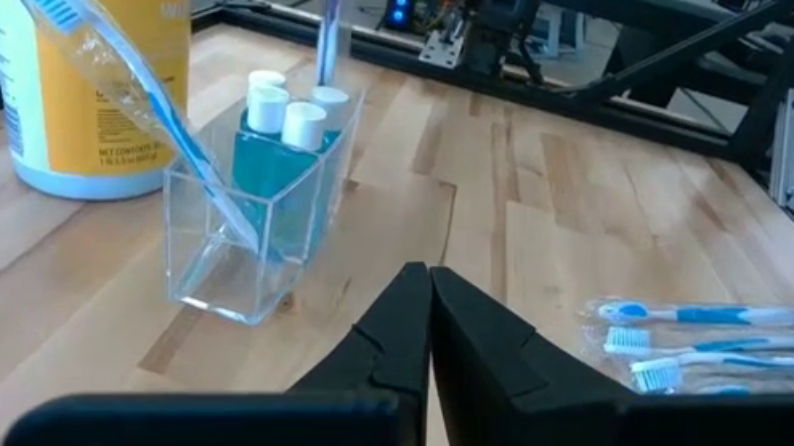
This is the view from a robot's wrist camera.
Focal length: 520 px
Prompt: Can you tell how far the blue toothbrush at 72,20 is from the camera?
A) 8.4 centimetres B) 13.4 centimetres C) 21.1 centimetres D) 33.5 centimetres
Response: C) 21.1 centimetres

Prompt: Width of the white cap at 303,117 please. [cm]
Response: 2.2 centimetres

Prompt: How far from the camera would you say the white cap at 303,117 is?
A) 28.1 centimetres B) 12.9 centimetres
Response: A) 28.1 centimetres

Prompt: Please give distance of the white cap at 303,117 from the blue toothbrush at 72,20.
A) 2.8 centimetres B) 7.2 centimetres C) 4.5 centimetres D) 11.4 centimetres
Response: D) 11.4 centimetres

